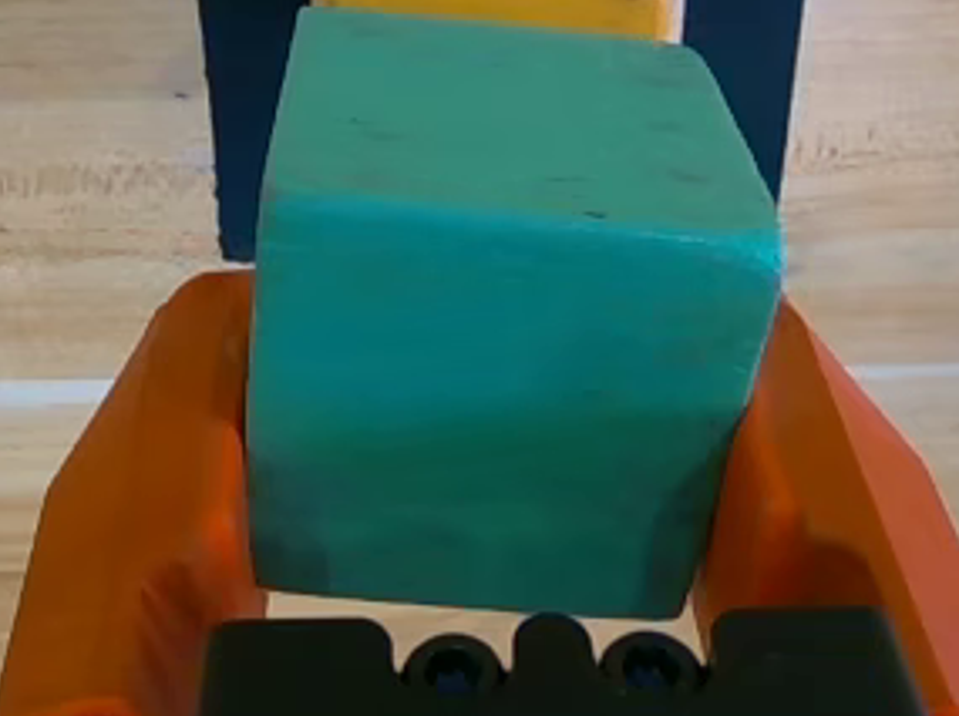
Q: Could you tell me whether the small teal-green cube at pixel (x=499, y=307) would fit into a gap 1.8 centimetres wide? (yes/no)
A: no
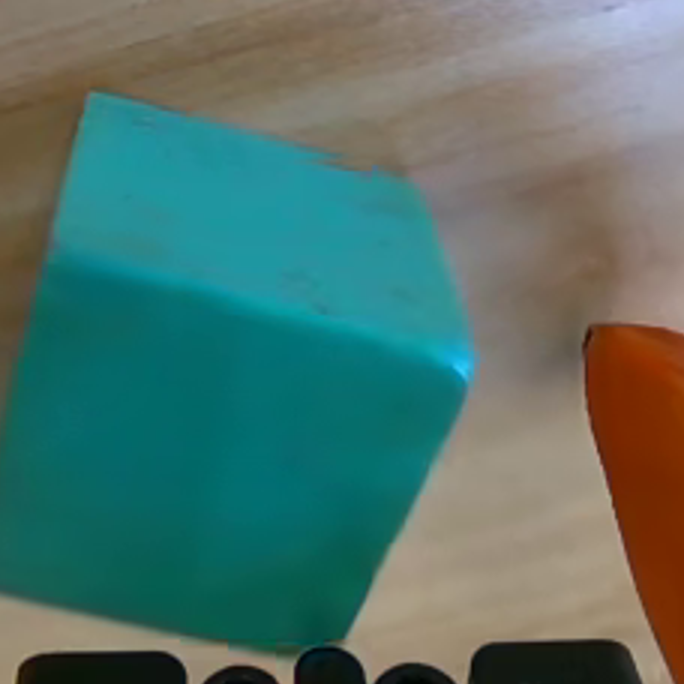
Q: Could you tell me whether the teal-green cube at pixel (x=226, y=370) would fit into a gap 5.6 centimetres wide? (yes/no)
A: yes
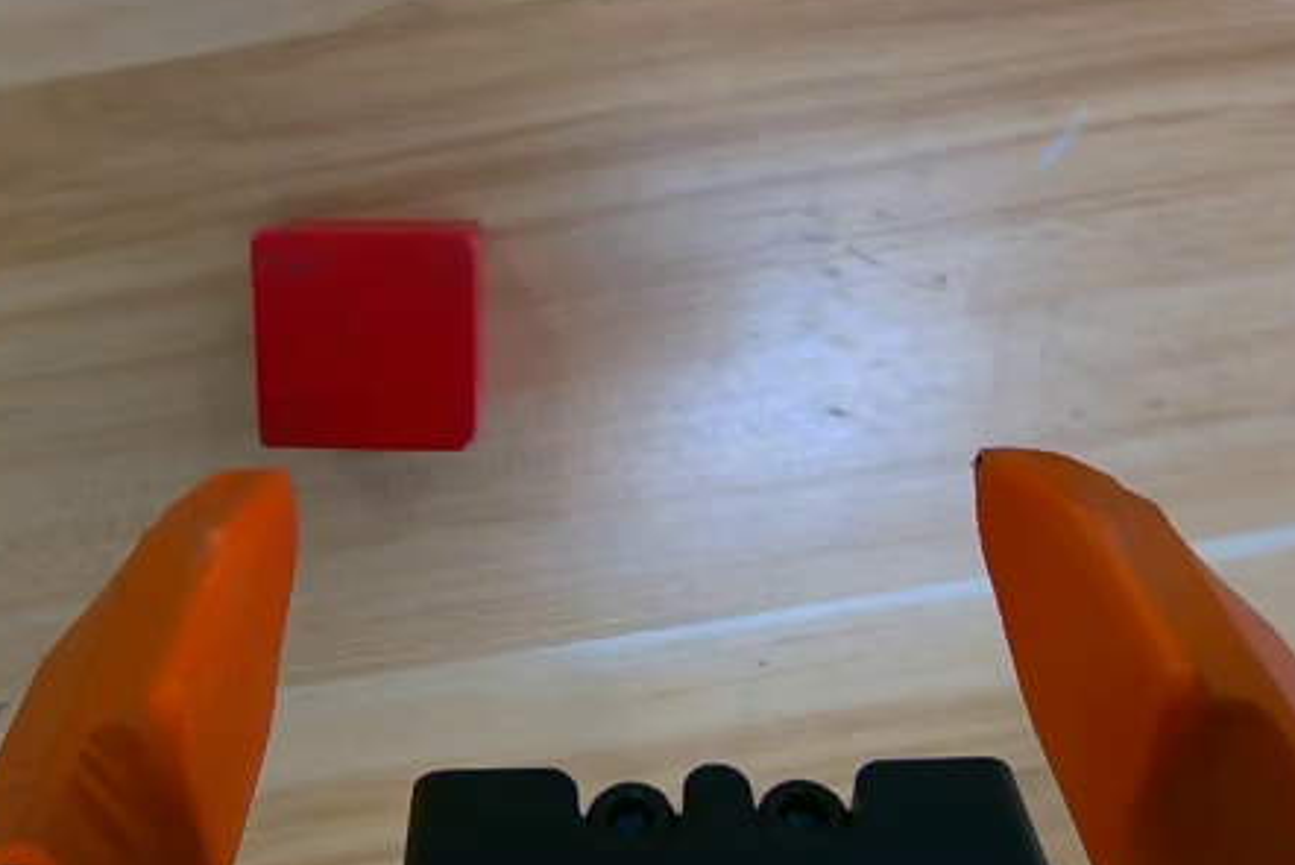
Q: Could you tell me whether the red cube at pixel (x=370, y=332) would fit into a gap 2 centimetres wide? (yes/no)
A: no
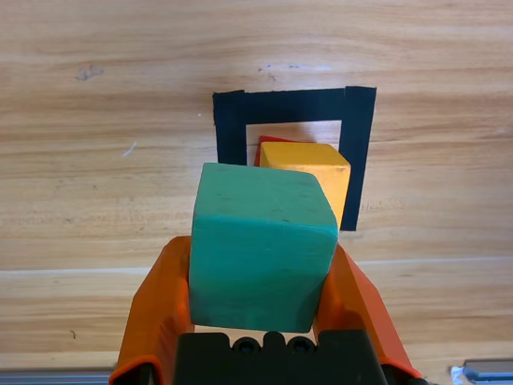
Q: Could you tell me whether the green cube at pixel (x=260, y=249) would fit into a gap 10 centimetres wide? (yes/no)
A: yes
